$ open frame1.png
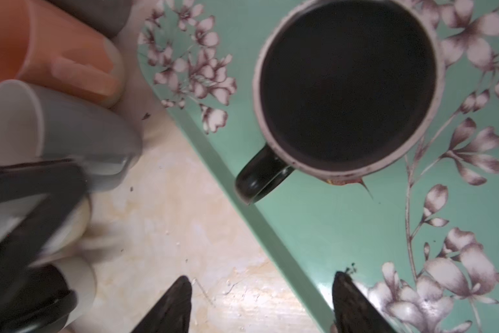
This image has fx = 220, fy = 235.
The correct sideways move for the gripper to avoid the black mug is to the left.
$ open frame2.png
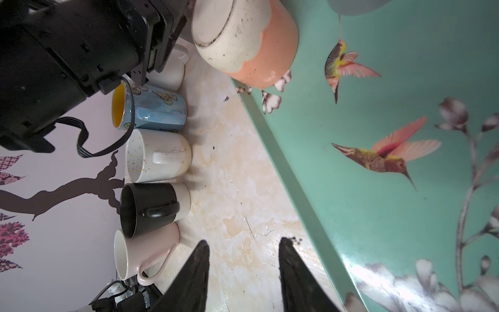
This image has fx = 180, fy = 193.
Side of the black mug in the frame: left.
